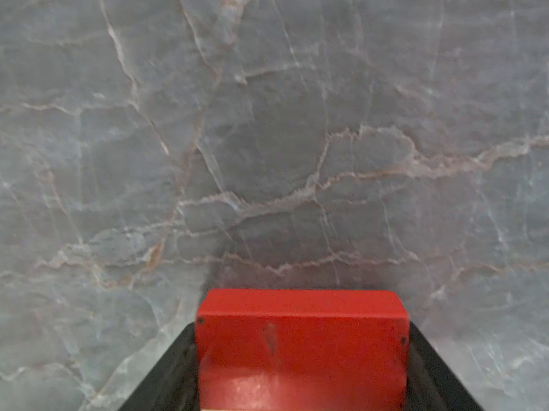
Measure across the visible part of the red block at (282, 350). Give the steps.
Physical span ≈ 5.8 cm
Edges: (197, 349), (407, 352)
Apparent span = √((407 − 197)² + (352 − 349)²) = 210 px
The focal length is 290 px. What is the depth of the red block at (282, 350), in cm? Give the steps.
Distance = focal length × physical span ÷ apparent span = 290 × 5.8 ÷ 210 = 8.0 cm
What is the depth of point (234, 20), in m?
0.089
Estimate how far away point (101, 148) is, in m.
0.092
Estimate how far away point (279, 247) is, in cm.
9.7
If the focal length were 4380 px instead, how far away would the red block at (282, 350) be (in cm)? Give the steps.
Distance = focal length × physical span ÷ apparent span = 4380 × 5.8 ÷ 210 = 121.0 cm
